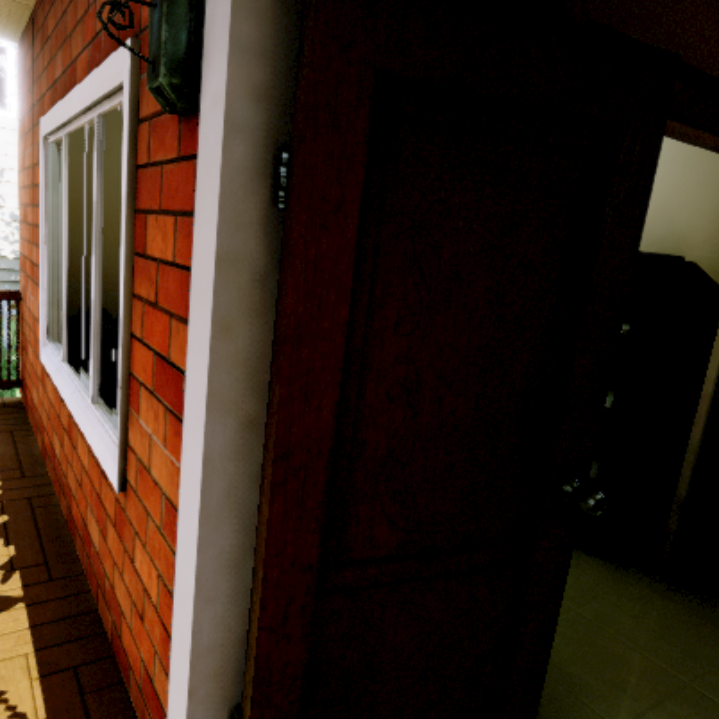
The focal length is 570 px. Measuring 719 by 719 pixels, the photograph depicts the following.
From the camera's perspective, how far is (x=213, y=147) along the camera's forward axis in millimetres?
1089

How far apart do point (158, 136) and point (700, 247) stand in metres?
2.91

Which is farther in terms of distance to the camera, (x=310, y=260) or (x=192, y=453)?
(x=192, y=453)

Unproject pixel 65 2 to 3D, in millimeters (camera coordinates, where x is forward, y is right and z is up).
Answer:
(2490, -1360, 1637)

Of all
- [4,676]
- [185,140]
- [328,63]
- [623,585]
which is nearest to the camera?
[328,63]

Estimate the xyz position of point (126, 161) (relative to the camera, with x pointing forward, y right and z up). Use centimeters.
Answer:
(164, -70, 59)

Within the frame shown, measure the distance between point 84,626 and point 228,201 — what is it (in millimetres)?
1944

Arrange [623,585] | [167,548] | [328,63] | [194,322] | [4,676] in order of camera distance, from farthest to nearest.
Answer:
[623,585] > [4,676] > [167,548] > [194,322] > [328,63]

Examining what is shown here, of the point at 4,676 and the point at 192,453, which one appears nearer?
the point at 192,453

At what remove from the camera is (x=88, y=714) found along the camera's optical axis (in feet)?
5.89

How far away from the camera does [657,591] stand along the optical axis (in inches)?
123

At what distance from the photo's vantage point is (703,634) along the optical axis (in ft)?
9.24

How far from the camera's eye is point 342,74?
3.57 ft

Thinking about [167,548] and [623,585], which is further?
[623,585]

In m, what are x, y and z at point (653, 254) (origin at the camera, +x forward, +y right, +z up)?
(3.07, 1.45, 0.53)

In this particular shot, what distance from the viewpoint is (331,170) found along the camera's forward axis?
1122mm

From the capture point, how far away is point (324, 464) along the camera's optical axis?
1.27m

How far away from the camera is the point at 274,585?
50.7 inches

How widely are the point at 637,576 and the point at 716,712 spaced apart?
37.2 inches

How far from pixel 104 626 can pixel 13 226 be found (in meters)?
11.4

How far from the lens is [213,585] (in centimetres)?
127

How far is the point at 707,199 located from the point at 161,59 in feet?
9.86

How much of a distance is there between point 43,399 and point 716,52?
12.3 feet
